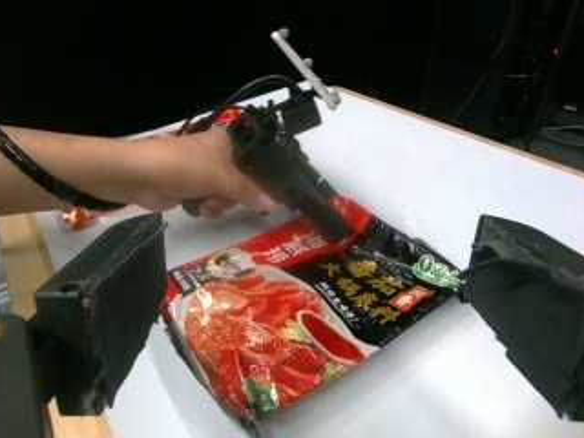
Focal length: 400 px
- camera range gap the spot at pixel (90, 203) over the spot at pixel (358, 373) (centimetres): 5.5
- real distance the spot at pixel (108, 88) to the spot at pixel (358, 373) (centimetres): 116.3
- the spot at pixel (458, 271) to the spot at pixel (283, 369) straight line (centimetres): 15.6
